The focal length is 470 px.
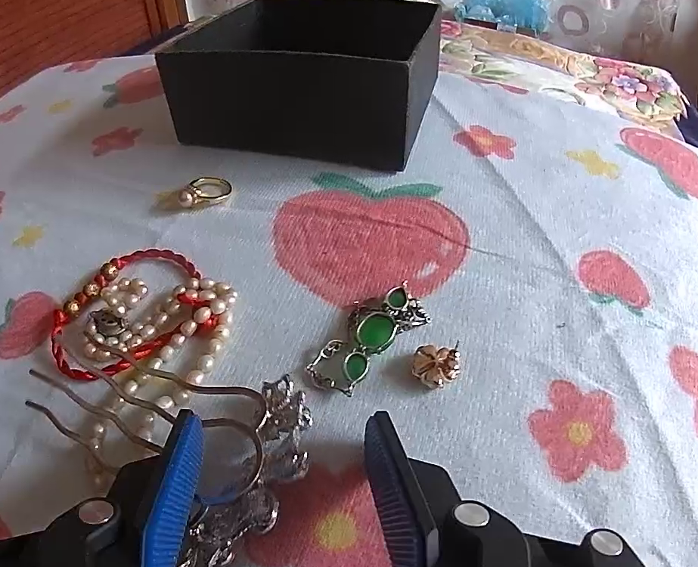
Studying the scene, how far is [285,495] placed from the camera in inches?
4.58

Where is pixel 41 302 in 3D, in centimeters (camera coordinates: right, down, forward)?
(-12.6, 0.6, 16.2)

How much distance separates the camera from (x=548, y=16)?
1621 mm

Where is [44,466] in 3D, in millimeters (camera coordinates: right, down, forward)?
(-94, 58, 115)

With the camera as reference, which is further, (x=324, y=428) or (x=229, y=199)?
(x=229, y=199)

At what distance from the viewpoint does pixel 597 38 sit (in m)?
1.585

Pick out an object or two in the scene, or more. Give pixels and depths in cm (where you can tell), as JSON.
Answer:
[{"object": "red cord bracelet", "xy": [150, 258]}, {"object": "gold pearl ring", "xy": [207, 191]}, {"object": "black open box", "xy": [302, 80], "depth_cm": 19.3}, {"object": "silver hair fork", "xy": [287, 410], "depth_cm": 13.0}, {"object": "pearl strand", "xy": [165, 322]}, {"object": "gold flower earring", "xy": [438, 364], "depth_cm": 14.1}]

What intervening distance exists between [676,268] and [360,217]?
0.500 ft

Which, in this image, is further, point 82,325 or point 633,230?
point 633,230

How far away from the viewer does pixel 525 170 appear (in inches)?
8.82

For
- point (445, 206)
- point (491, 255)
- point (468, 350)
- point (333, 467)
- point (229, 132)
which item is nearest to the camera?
point (333, 467)

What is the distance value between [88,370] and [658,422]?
19.9cm

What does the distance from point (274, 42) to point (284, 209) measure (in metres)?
0.169

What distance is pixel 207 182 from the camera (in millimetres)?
213

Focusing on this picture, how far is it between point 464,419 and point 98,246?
165 millimetres

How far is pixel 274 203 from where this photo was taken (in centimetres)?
20.2

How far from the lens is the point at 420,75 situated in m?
0.209

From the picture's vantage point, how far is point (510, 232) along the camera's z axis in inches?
7.49
